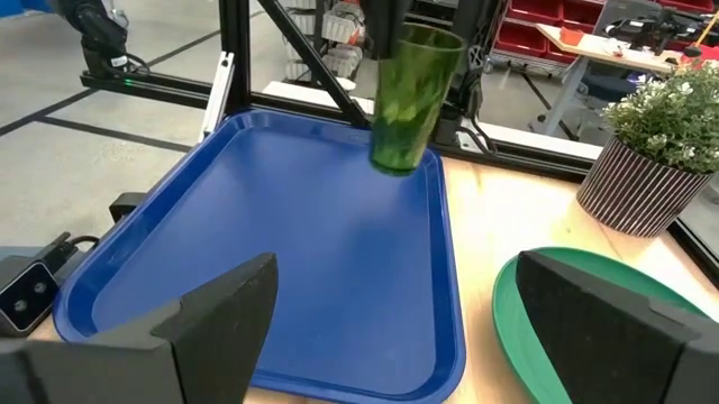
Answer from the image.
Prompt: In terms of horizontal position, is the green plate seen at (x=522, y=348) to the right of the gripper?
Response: Yes

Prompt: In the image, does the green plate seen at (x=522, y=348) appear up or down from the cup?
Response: Down

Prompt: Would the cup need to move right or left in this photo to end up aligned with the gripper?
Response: Left

